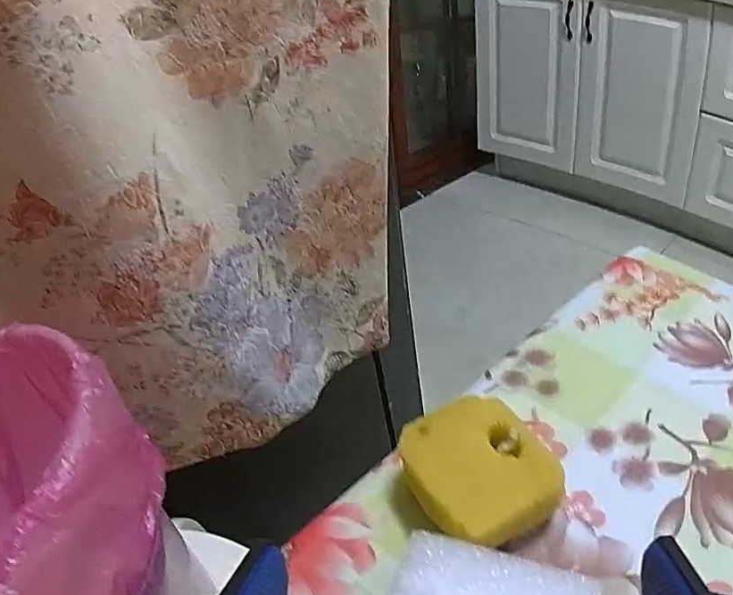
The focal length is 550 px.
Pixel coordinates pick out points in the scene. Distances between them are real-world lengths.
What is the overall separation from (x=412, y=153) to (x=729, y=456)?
1.811 m

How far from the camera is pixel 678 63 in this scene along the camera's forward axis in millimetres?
1225

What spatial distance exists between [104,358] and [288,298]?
0.612ft

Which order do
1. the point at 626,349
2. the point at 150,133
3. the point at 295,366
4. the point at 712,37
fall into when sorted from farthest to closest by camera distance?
the point at 712,37, the point at 295,366, the point at 150,133, the point at 626,349

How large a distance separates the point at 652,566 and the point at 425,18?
2.030 m

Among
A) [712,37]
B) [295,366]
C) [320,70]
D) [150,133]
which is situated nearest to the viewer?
[150,133]

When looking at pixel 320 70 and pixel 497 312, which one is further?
pixel 497 312

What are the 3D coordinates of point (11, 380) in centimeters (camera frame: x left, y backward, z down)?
(23.3, -30.1, 3.9)

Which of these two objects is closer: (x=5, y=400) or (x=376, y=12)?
(x=5, y=400)

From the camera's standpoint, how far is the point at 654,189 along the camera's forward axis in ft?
4.815

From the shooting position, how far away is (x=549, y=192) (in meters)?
1.797

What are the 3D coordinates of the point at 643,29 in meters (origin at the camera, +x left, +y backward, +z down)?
(-0.701, -1.252, -0.778)

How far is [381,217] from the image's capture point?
0.572 metres

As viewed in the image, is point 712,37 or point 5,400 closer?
point 5,400

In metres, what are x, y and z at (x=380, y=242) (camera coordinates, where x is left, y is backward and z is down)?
(-0.014, -0.583, -0.059)

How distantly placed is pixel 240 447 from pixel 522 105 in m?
1.547

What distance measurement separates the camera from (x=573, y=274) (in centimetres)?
139.6

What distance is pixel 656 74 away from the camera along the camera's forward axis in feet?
4.228

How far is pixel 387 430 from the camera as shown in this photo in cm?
77.0

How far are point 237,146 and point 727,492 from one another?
0.409 meters

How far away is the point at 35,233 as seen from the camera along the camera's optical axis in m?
0.320

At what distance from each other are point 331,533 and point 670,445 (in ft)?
0.559

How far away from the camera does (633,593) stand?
0.178 meters
